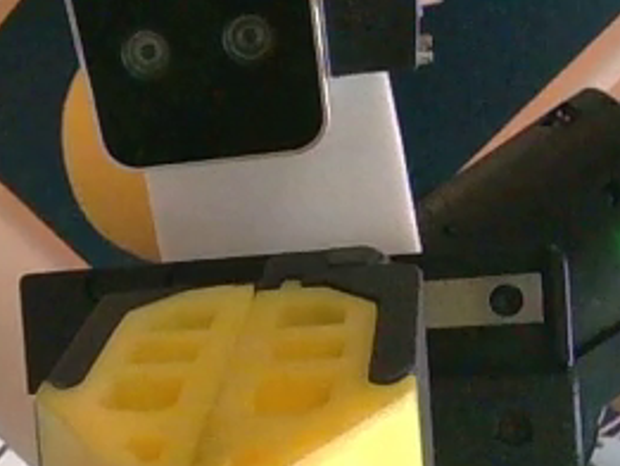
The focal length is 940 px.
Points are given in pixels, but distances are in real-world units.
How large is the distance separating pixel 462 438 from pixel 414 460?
0.06m

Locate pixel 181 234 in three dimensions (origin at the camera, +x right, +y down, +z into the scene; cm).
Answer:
(-2.6, 0.0, 19.2)

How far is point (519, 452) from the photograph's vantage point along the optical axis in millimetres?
169

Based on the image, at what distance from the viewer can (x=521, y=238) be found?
0.24 metres

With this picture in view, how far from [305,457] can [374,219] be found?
0.09 m

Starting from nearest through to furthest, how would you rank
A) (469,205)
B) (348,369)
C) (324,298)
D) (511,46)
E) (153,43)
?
(348,369) → (324,298) → (153,43) → (469,205) → (511,46)

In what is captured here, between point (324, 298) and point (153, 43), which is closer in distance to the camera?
point (324, 298)

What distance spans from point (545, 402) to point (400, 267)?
1.59 inches

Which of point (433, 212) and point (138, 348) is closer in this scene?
point (138, 348)

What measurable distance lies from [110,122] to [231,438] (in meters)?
0.09

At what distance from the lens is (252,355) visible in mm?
126

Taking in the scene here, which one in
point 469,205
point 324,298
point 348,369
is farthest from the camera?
point 469,205

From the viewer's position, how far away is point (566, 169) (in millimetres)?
242

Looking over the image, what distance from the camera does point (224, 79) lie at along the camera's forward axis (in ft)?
0.55

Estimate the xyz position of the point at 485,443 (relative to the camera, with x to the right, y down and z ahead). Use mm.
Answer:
(31, 38, 170)

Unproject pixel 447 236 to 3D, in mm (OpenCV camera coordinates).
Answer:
(34, 1, 245)

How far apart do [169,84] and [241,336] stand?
0.186 ft

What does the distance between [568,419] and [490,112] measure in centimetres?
52.3

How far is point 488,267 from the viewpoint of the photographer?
178 mm

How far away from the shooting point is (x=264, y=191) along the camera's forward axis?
0.18m

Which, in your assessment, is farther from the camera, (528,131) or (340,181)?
(528,131)

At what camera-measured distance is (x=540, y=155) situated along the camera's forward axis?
24.8 cm

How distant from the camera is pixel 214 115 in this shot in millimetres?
171
